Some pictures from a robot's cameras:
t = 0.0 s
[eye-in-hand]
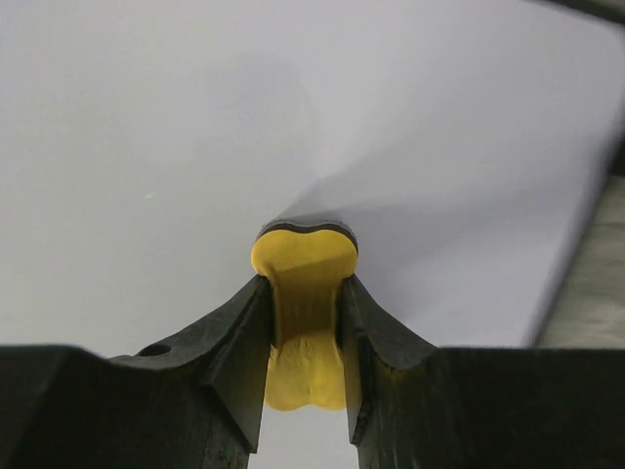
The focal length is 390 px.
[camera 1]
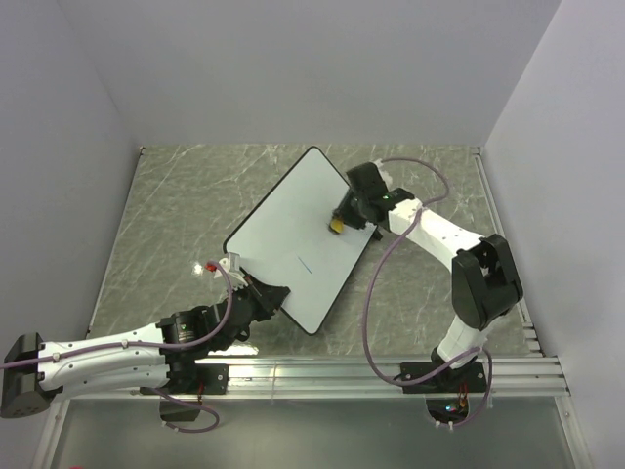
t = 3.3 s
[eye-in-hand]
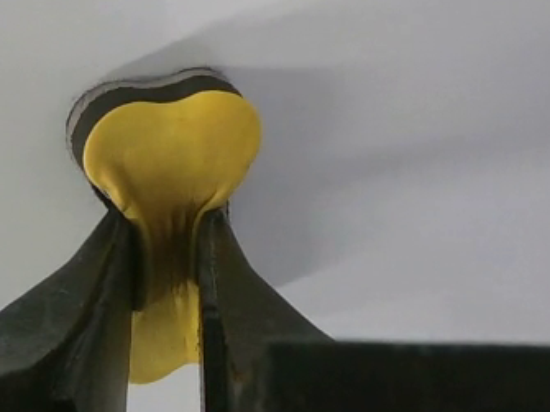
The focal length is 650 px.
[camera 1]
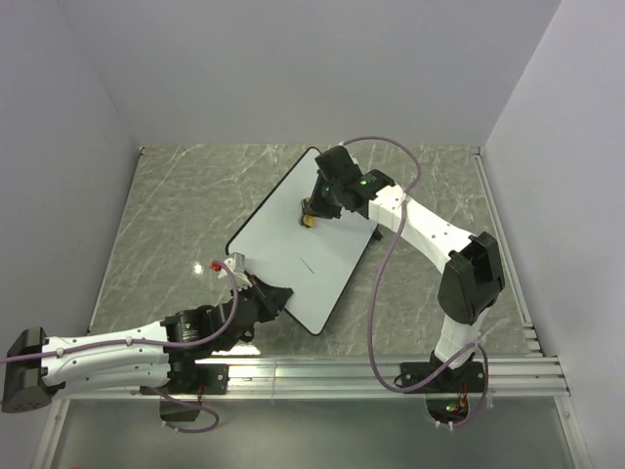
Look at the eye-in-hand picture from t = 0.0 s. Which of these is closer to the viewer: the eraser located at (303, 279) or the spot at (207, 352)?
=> spot at (207, 352)
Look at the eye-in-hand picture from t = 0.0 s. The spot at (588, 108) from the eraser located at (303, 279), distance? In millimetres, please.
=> 150
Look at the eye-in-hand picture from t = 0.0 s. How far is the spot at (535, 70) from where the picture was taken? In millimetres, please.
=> 157
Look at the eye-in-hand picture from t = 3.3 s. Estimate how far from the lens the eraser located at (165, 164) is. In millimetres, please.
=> 125
